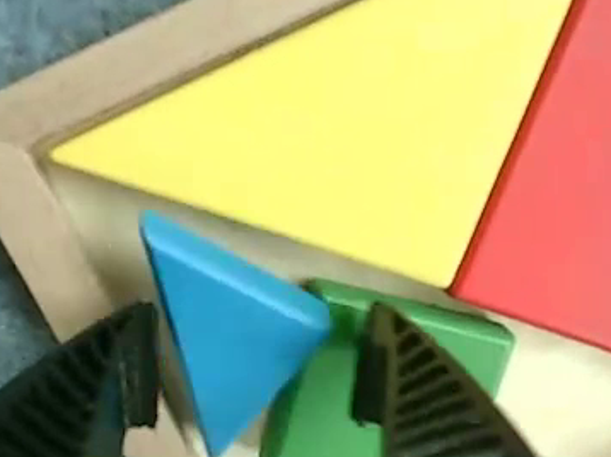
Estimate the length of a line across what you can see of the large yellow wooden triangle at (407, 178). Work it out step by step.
Actual size ≈ 4.7 cm
Edge pixels: (329, 14), (453, 274)
Apparent size = sqrt((453 - 329)^2 + (274 - 14)^2) = 288 px
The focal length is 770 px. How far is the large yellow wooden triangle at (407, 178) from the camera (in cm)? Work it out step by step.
Depth = focal length * actual size / apparent size = 770 * 4.7 / 288 = 12.6 cm
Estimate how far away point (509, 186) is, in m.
0.125
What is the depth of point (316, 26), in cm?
11.9
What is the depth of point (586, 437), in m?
0.143
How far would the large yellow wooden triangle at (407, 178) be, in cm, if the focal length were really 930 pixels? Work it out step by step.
Depth = focal length * actual size / apparent size = 930 * 4.7 / 288 = 15.2 cm
